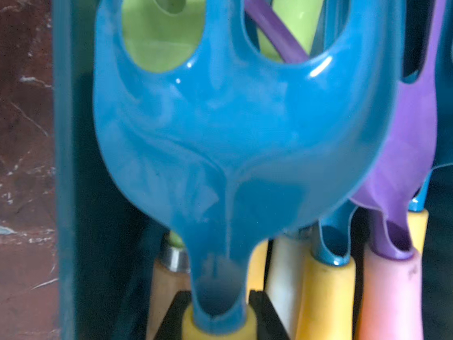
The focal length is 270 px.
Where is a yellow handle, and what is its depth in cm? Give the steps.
Position in the image: (323, 335)
Opposite edges: (298, 322), (351, 324)
Apparent size = √((351 - 298)² + (324 - 322)²) = 53 px
Actual size ≈ 1.9 cm
Distance from the camera = focal length × actual size / apparent size = 270 × 1.9 / 53 = 9.7 cm
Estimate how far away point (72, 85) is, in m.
0.080
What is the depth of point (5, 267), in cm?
14.7
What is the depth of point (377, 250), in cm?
9.5
